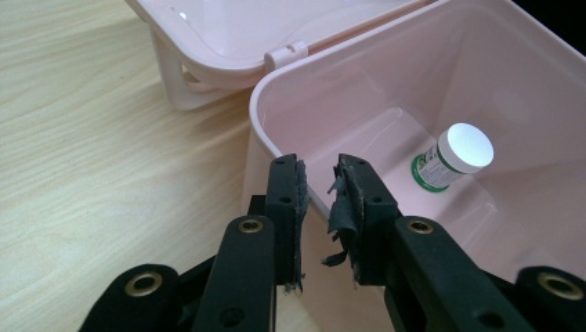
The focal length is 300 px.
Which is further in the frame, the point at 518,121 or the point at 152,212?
the point at 518,121

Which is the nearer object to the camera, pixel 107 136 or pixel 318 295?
pixel 318 295

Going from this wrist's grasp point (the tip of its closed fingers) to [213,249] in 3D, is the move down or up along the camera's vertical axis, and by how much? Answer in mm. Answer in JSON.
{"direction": "down", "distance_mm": 52}

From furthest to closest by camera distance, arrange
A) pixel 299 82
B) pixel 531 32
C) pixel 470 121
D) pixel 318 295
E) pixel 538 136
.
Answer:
pixel 470 121
pixel 538 136
pixel 531 32
pixel 318 295
pixel 299 82

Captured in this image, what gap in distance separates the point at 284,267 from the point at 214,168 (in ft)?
0.58

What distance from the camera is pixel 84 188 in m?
0.21

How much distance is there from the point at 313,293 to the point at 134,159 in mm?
166

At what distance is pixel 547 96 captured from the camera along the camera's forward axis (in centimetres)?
21.6

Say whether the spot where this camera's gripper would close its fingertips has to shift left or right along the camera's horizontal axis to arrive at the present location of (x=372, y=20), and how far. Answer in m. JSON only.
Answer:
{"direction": "right", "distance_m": 0.038}

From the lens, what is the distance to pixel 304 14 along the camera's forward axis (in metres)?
0.21

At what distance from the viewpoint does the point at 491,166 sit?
274mm

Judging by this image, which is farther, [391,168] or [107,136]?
[391,168]

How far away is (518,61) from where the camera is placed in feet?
0.72

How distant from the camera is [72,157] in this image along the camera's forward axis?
22.2cm

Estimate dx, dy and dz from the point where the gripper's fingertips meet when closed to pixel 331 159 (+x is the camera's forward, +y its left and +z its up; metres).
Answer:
(0.154, -0.024, 0.013)

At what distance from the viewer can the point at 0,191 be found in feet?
0.66

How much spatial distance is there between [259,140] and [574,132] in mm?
243

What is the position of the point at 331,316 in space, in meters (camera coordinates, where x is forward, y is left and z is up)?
(0.171, -0.022, -0.086)

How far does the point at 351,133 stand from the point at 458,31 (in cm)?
11.7

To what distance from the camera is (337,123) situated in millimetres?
246

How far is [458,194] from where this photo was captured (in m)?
0.28

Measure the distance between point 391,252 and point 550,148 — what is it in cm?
23.5

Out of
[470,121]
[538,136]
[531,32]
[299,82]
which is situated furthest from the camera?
[470,121]

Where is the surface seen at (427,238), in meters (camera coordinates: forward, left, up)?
(0.067, -0.030, -0.016)

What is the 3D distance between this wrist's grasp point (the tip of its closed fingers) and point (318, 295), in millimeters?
85

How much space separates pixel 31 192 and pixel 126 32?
171 millimetres

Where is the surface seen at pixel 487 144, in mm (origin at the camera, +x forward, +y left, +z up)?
(236, -154, 17)
